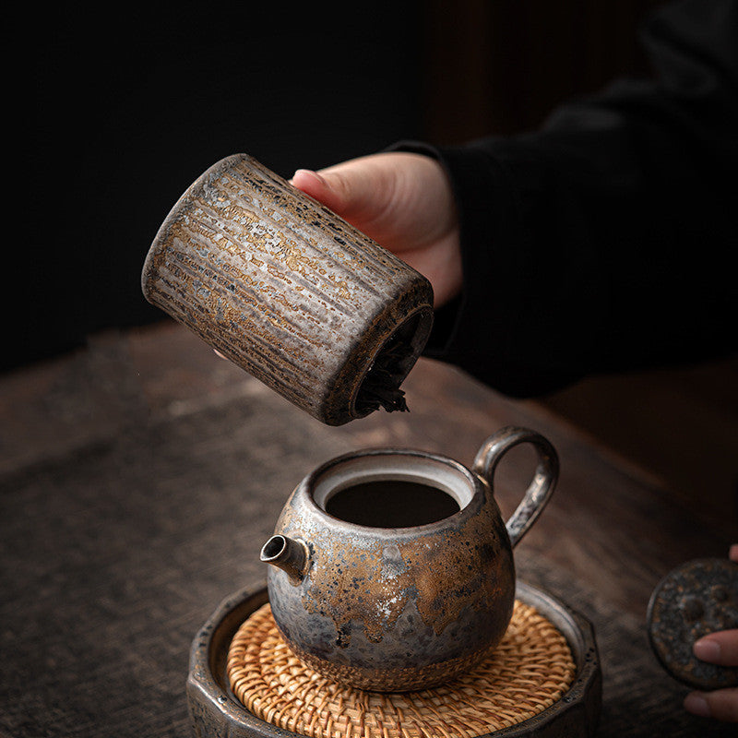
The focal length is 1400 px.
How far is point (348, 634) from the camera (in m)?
0.516
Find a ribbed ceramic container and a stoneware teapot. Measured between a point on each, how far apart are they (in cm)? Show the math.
Ribbed ceramic container: pixel (288, 290), depth ~ 50.8 cm
Stoneware teapot: pixel (399, 563), depth ~ 51.2 cm
Offset in the image plane ~ 10.8 cm
Depth offset = 51.2 - 50.8 = 0.4 cm
Straight-line distance = sqrt(offset in the image plane**2 + depth offset**2) = sqrt(10.8**2 + 0.4**2) = 10.8 cm
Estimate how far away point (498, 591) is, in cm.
53.2
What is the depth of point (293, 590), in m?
0.526
